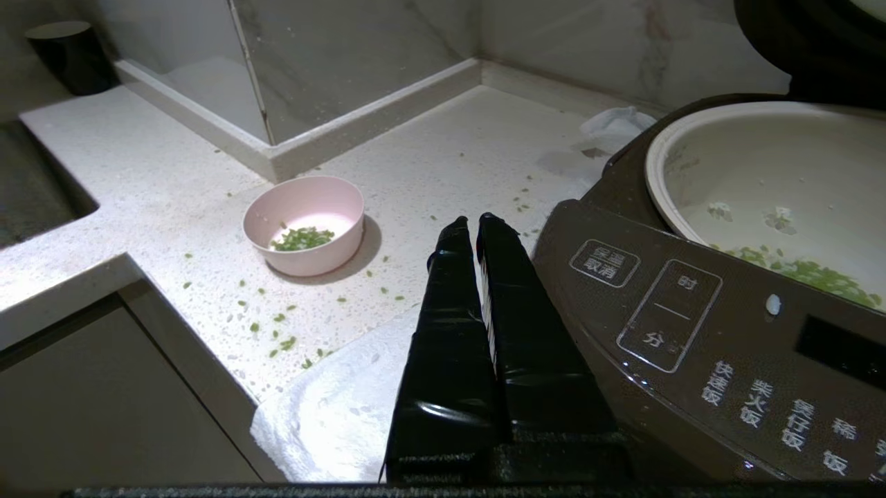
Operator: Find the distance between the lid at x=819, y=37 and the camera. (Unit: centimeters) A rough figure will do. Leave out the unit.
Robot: 29
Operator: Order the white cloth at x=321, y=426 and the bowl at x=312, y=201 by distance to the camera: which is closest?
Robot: white cloth
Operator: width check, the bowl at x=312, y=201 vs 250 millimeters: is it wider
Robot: no
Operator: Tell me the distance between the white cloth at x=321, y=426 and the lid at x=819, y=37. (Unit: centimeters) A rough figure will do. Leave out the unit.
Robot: 43
